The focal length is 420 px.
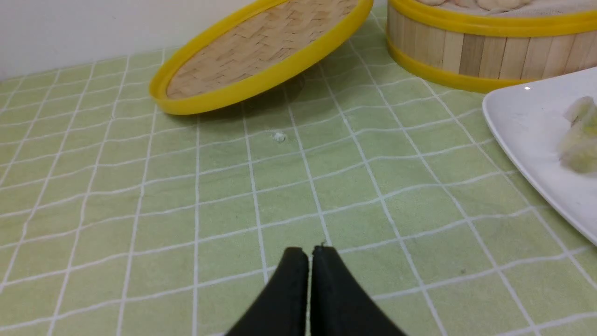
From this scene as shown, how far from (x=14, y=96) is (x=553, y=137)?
0.607 metres

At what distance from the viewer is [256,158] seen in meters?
0.380

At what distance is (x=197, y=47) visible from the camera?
550mm

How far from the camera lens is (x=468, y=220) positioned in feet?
0.967

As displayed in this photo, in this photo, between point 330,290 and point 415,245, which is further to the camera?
point 415,245

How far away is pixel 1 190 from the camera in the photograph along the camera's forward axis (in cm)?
39.5

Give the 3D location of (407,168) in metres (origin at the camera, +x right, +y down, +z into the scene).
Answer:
(0.087, -0.004, 0.342)

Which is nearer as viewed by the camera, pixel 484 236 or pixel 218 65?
pixel 484 236

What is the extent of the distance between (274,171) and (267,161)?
0.63 inches

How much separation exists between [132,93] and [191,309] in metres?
0.321

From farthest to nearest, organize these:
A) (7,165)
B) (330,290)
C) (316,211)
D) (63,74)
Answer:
1. (63,74)
2. (7,165)
3. (316,211)
4. (330,290)

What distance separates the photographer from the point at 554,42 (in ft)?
1.186

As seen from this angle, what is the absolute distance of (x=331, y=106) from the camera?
42.5 cm

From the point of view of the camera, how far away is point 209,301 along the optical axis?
0.277m

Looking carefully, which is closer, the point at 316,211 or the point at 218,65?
the point at 316,211

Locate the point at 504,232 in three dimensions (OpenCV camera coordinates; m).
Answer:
(0.137, 0.040, 0.284)

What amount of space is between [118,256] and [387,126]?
0.251 m

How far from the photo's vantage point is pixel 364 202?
32.2 cm

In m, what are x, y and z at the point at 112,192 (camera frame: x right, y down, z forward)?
(-0.165, 0.017, 0.372)

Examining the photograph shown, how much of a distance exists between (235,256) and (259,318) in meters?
0.227

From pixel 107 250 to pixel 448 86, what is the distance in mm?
344

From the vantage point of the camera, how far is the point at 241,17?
56.8 centimetres

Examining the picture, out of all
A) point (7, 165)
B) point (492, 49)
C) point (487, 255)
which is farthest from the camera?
point (7, 165)
